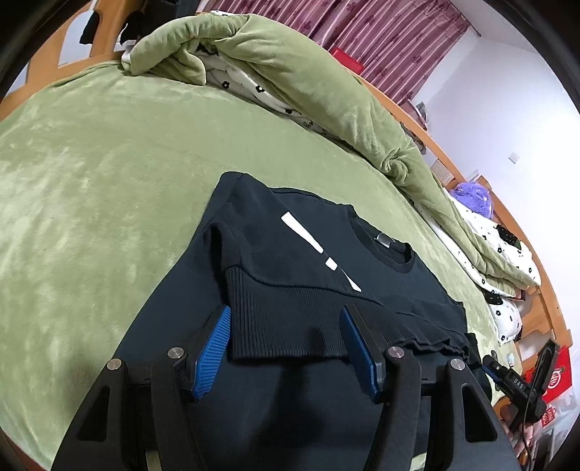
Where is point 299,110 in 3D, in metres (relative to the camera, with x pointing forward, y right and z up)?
(0.522, 0.034, 0.387)

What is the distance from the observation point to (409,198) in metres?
0.692

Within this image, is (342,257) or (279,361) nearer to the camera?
(279,361)

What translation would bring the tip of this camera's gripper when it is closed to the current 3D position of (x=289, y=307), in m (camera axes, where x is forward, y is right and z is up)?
(0.013, 0.002, -0.002)

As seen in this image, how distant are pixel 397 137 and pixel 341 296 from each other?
0.690m

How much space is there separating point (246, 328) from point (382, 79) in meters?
2.643

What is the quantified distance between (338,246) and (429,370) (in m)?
0.226

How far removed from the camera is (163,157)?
0.766ft

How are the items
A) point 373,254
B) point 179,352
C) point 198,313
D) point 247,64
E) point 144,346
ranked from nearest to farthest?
point 179,352
point 144,346
point 198,313
point 373,254
point 247,64

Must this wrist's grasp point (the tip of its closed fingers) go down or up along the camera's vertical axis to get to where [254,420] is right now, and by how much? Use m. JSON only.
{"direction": "down", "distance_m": 0.063}

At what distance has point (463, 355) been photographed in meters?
0.222

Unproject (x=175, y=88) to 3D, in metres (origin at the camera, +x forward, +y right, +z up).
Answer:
(0.382, -0.268, 0.394)

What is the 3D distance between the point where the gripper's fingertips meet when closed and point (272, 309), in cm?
1.1

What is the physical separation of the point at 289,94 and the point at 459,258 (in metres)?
0.791

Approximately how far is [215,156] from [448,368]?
0.331 m

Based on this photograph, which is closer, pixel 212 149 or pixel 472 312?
pixel 212 149

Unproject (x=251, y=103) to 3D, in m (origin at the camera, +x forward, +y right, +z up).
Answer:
(0.508, -0.097, 0.409)

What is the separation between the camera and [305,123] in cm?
57.2

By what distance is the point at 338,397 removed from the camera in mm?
127

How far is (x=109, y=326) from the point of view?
0.111 metres

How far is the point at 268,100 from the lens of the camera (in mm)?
500

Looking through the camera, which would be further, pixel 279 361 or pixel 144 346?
pixel 279 361

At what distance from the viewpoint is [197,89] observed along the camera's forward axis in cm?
42.4

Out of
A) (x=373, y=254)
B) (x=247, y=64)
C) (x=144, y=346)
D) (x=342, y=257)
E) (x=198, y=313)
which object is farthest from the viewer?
(x=247, y=64)

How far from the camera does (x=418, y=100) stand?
5.834 feet

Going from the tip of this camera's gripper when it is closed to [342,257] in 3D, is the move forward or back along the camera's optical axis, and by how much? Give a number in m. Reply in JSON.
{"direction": "forward", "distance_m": 0.144}

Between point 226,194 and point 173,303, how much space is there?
0.121 m
